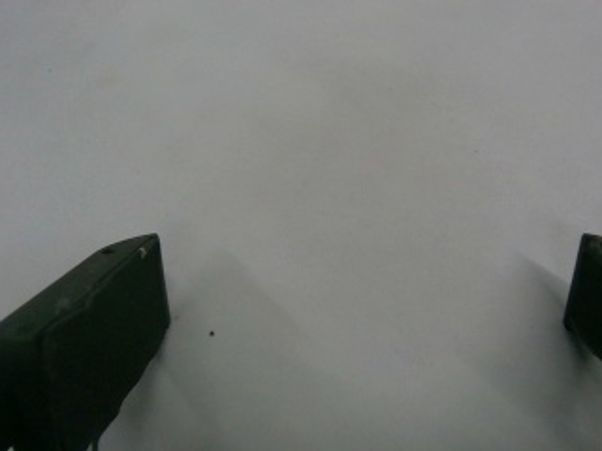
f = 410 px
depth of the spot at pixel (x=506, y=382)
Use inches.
3.5 in, roughly.
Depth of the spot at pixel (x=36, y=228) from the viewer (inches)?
That's 4.5 in.
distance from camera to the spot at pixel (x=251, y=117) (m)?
Looks like 0.124 m.
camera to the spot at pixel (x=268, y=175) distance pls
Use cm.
11.5 cm from the camera.
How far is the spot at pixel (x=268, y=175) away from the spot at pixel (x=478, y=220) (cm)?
Roughly 5.8 cm.
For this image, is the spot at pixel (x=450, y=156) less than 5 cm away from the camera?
no
